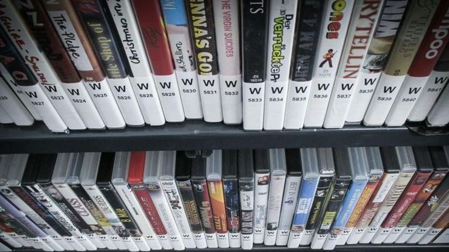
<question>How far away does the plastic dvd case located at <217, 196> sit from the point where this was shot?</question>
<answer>56.5 cm.</answer>
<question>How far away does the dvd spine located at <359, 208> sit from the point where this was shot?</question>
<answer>58.6 cm.</answer>
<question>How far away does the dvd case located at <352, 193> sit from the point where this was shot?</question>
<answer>55.7 cm.</answer>
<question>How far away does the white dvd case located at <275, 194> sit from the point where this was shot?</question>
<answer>56.8 cm.</answer>
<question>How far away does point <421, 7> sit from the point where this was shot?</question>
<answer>39.2 cm.</answer>
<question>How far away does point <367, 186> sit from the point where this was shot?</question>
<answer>54.8 cm.</answer>
